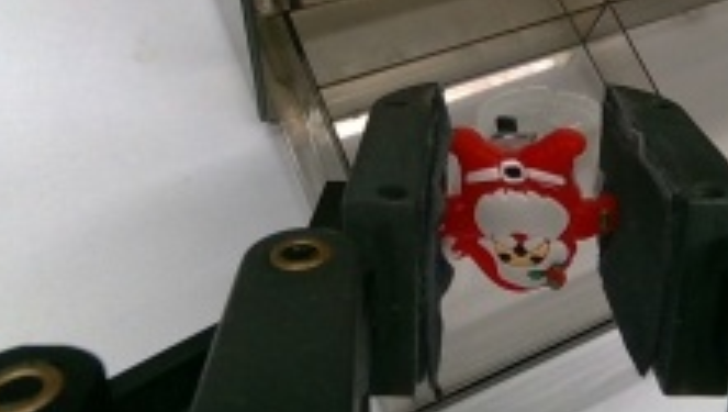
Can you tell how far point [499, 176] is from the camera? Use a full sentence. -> The distance between the lens and point [499, 176] is 3.7 inches.
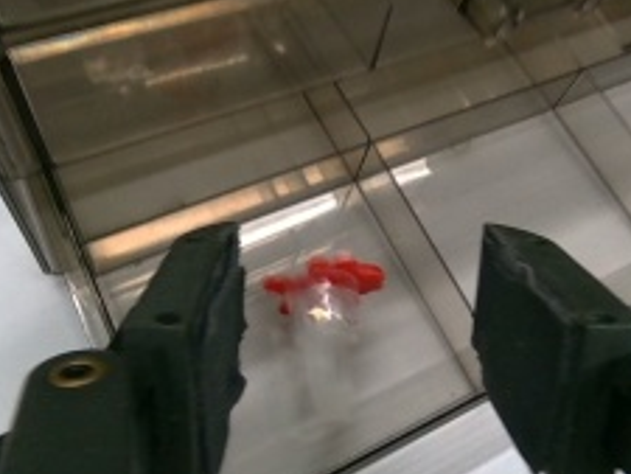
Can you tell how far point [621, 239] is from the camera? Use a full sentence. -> The distance between the lens and point [621, 239] is 6.8 inches.
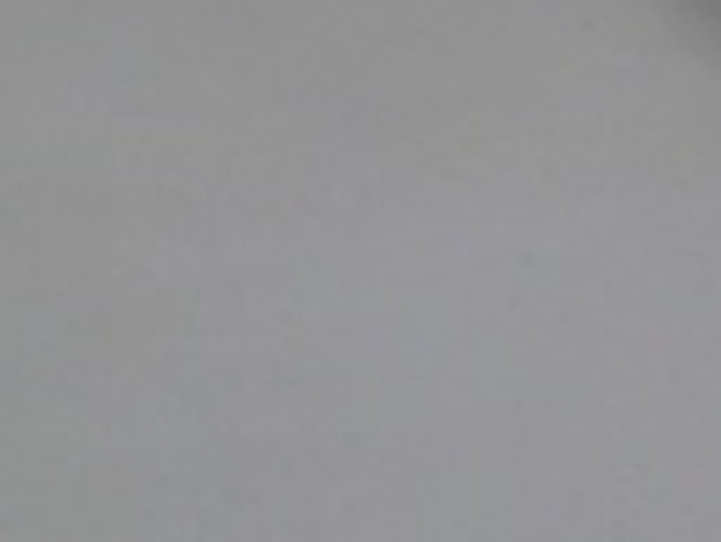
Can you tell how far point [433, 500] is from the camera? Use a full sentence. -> The distance between the lens and point [433, 500] is 8.7 inches.
